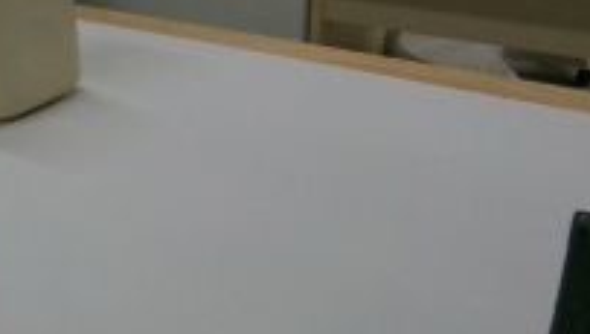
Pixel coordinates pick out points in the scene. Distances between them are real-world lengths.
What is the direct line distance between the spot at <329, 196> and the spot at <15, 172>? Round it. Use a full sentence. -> The estimated distance from the spot at <15, 172> to the spot at <329, 196> is 16 centimeters.
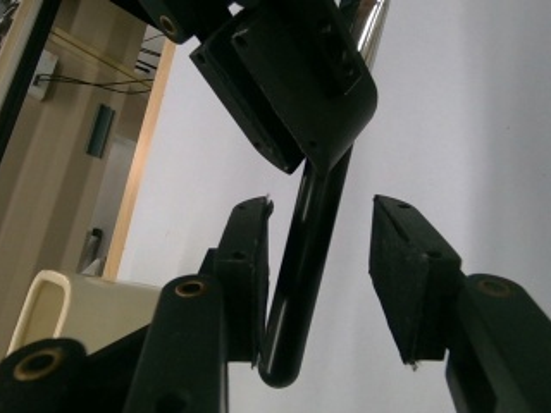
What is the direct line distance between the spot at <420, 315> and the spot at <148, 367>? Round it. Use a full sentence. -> The estimated distance from the spot at <148, 367> to the spot at <420, 315> is 5 centimeters.
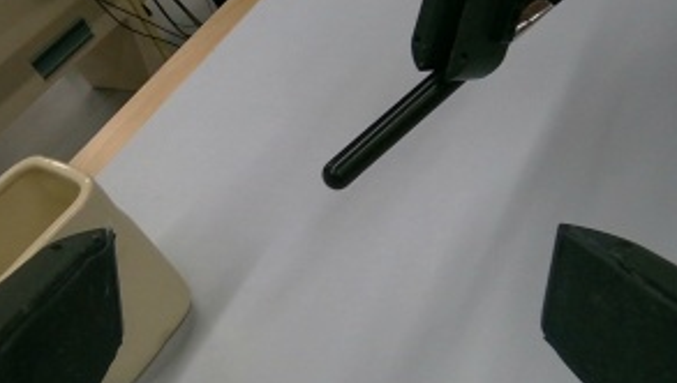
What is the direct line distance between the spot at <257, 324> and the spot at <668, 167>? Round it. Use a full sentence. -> The estimated distance from the spot at <668, 167> to the spot at <257, 324> is 23 centimeters.
